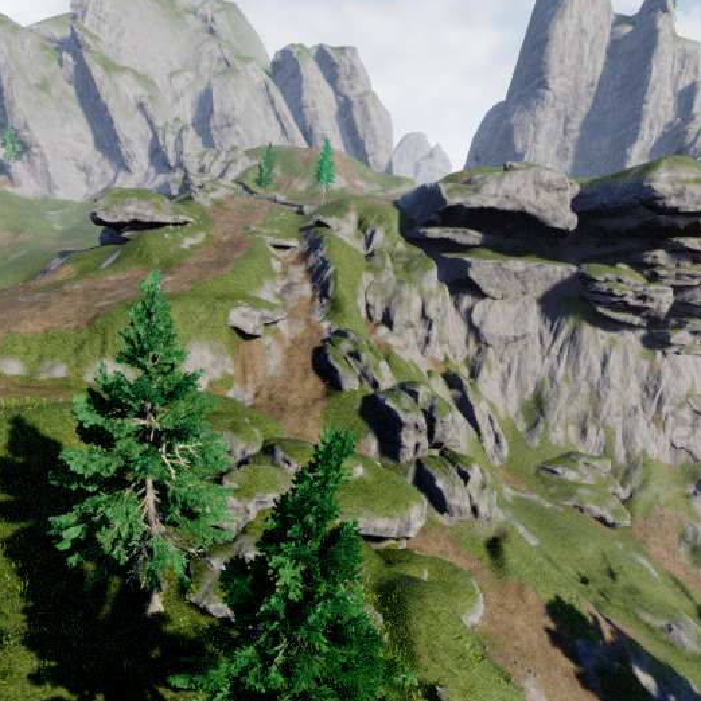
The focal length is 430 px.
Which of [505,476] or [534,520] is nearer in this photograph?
[534,520]

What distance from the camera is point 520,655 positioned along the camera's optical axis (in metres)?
26.0

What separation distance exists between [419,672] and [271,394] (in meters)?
27.9

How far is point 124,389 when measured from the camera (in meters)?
12.1

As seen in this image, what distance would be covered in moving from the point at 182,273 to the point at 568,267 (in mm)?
53907

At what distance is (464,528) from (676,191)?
5513 centimetres

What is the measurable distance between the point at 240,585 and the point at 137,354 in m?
8.09

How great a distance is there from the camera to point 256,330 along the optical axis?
3979cm

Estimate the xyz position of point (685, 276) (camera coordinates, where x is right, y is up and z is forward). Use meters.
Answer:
(47.43, 10.31, 62.91)

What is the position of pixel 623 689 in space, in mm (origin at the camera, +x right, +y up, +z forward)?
(17337, -21588, 26450)

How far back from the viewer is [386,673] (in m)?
9.73

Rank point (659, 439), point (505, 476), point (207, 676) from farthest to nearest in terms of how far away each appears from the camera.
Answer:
1. point (659, 439)
2. point (505, 476)
3. point (207, 676)

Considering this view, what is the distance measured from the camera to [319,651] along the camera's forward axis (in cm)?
771

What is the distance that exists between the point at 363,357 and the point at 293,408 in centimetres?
834

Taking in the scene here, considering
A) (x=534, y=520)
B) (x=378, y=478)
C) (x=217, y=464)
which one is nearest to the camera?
(x=217, y=464)

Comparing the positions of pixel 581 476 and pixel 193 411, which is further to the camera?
pixel 581 476

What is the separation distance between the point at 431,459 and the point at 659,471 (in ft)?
146

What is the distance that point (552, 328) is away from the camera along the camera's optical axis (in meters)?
67.0

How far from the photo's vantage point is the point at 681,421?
62.8 metres

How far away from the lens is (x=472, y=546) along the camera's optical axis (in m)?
31.9

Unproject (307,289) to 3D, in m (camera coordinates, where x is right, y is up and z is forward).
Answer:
(-5.35, 7.28, 53.15)

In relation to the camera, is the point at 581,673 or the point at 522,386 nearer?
the point at 581,673

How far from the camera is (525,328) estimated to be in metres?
65.9
